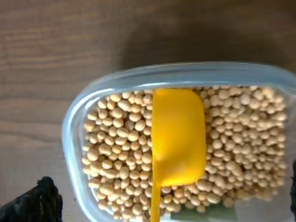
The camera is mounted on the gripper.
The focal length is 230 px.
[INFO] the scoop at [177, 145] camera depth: 13.5 cm
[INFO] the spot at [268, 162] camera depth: 16.3 cm
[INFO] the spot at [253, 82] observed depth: 12.3 cm
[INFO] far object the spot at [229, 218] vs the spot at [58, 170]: The spot at [58, 170]
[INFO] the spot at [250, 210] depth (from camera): 16.2 cm
